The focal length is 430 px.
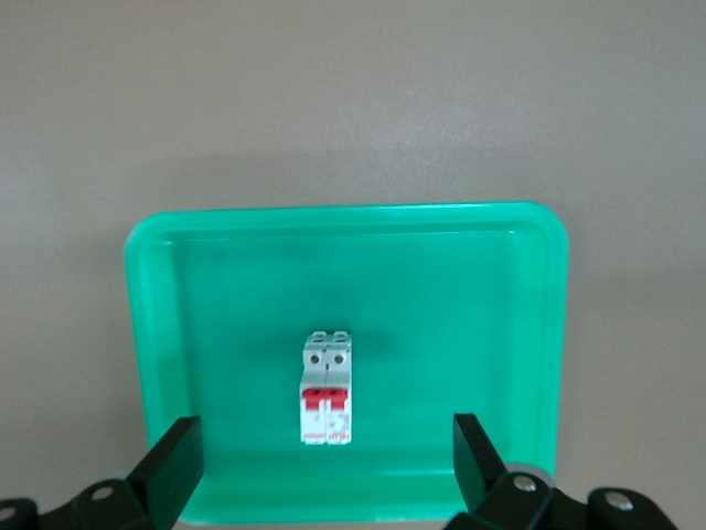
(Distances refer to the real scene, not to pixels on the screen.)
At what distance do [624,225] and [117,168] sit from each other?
1.307 ft

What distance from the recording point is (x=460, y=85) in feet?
1.03

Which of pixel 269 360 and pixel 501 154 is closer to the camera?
pixel 501 154

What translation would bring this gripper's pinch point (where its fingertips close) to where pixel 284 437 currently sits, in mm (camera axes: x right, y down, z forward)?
(-52, 89, 207)

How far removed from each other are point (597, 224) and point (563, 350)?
0.348ft

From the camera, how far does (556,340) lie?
327 mm

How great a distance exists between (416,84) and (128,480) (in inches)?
11.71

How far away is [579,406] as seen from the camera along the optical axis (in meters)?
0.36

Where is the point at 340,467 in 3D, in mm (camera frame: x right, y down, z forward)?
(-14, 178, 376)

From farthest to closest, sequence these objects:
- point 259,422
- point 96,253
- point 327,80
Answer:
point 259,422
point 96,253
point 327,80

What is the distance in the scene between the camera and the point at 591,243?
1.103 ft

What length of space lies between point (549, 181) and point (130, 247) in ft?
1.05

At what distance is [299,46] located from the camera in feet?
1.02

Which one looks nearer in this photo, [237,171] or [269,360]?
[237,171]

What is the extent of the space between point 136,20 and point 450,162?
0.25m

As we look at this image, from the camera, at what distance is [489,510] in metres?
0.09

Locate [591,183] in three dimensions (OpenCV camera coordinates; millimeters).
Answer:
(182, -64, 327)

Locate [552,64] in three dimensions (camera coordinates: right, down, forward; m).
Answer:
(0.145, -0.149, 0.311)

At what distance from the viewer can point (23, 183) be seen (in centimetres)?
32.9

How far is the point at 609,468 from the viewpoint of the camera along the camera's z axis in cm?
37.3

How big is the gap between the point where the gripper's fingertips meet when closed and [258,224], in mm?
181

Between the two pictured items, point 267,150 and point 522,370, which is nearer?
point 267,150

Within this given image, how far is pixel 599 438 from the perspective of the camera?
14.49 inches

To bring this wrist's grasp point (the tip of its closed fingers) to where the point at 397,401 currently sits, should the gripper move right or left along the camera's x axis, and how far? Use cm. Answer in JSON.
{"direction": "right", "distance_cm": 4.7}

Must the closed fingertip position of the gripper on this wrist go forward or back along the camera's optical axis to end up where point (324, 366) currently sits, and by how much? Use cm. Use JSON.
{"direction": "forward", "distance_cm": 15.1}

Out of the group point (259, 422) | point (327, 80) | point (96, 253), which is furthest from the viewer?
point (259, 422)
